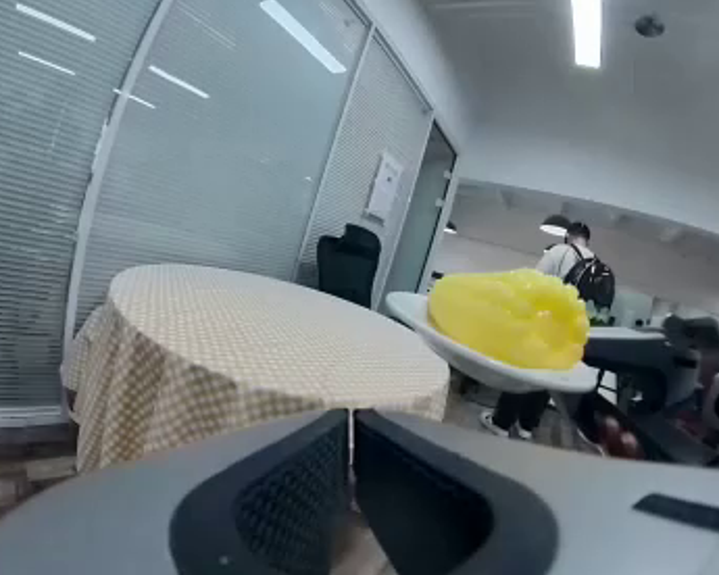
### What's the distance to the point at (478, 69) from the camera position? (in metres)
about 2.88 metres

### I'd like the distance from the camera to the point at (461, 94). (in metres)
about 2.79 metres

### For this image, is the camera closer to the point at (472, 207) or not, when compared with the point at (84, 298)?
no

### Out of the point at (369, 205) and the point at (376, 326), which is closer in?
the point at (376, 326)

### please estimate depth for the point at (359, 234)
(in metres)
about 1.78 metres

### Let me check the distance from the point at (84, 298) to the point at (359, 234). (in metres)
about 1.37 metres

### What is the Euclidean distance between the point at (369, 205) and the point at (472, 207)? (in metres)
about 3.10 metres

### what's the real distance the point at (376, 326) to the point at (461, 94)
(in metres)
about 2.86 metres

